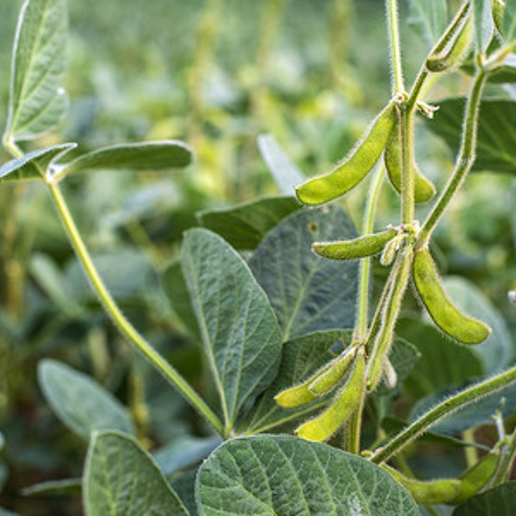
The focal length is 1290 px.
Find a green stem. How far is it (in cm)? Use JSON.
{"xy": [122, 319], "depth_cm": 51.6}
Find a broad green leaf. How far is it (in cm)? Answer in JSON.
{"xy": [231, 320], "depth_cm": 50.9}
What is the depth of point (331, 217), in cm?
54.4
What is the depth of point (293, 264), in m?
0.545
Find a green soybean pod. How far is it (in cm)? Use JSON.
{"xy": [351, 162], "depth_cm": 44.7}
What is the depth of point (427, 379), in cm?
64.1
